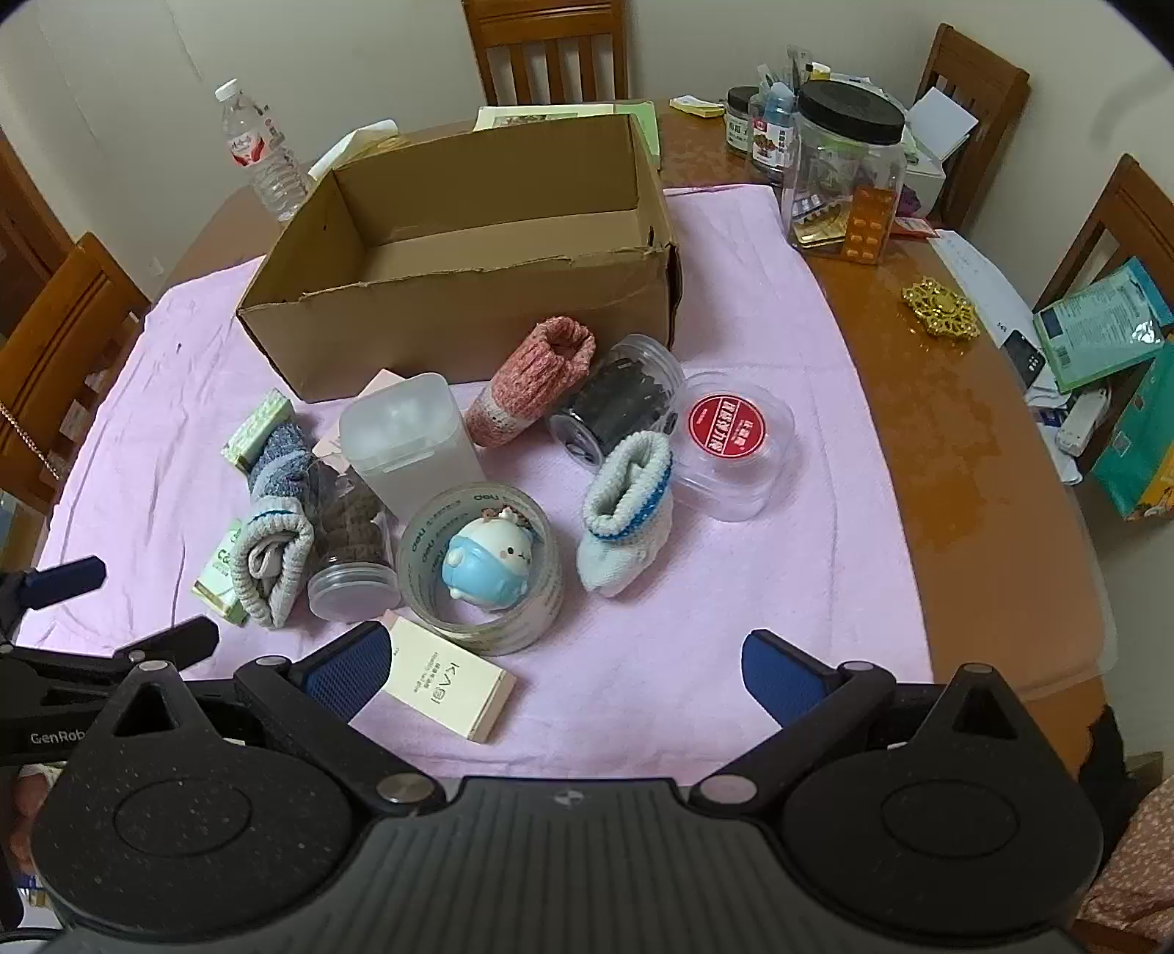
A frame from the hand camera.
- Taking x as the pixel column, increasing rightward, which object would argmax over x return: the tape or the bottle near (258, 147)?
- The tape.
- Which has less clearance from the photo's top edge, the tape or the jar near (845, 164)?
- The jar.
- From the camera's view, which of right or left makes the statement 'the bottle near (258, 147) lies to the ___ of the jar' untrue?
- Right.
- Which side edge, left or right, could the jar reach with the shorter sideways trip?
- Right.
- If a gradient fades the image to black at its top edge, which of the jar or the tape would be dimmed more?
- The jar.
